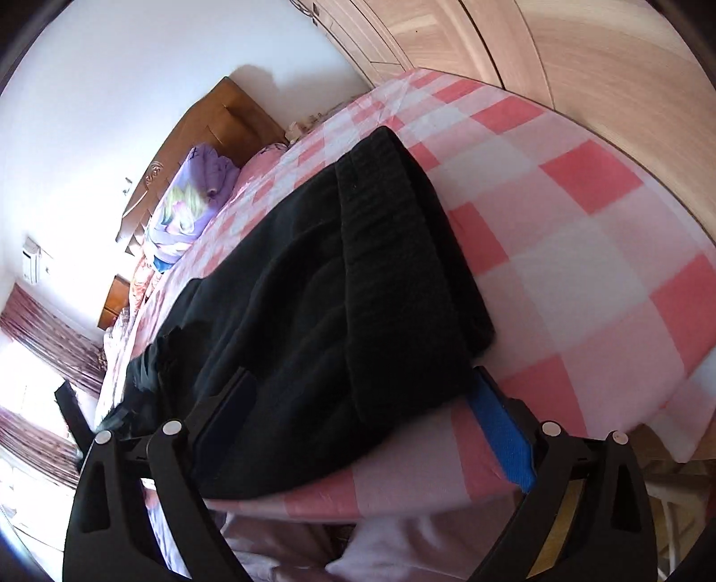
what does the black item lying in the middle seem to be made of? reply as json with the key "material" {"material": "fabric"}
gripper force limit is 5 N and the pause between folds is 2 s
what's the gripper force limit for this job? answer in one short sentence the gripper force limit is 5 N.
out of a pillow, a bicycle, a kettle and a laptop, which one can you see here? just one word pillow
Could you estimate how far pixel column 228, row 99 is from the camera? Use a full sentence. The distance from the camera to pixel column 228, row 99 is 119.3 centimetres.
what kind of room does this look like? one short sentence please it looks like a bedroom.
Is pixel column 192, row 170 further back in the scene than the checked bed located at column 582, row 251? Yep.
